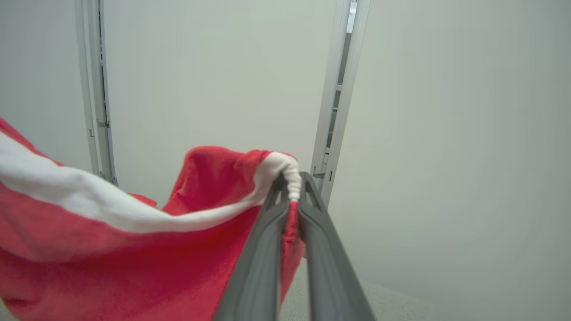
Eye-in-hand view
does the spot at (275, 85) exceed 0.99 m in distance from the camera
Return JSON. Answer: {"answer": false}
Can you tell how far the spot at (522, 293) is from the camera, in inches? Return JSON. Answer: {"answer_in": 22.5}
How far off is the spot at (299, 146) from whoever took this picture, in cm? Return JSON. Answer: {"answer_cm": 72.1}
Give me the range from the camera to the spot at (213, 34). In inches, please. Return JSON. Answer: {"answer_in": 29.0}
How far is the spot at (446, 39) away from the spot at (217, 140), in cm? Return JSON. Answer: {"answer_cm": 74.2}
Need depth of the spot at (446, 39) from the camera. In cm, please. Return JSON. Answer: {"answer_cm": 54.2}
